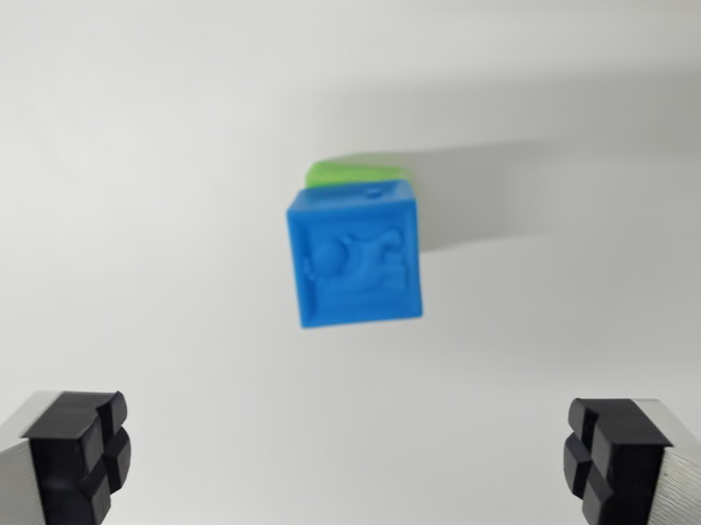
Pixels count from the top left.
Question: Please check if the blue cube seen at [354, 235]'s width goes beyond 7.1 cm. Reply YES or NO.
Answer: NO.

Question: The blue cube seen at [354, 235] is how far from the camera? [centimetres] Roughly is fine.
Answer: Approx. 23 cm.

